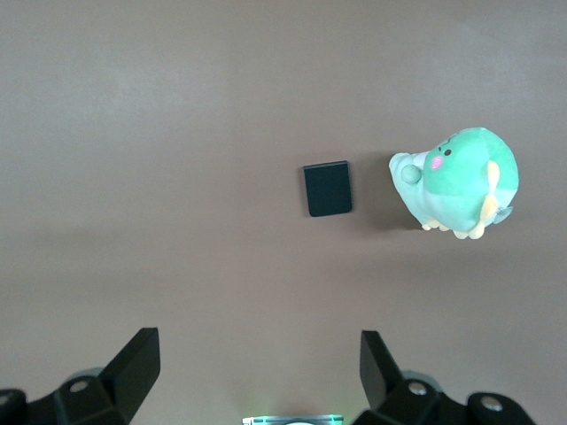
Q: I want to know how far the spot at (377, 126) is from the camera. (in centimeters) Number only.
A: 54.5
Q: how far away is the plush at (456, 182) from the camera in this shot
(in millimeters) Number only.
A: 395
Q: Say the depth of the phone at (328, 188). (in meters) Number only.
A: 0.564
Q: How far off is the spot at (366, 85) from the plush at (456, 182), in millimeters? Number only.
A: 225
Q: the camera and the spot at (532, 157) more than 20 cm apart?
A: yes
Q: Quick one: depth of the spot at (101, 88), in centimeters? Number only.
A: 53.3
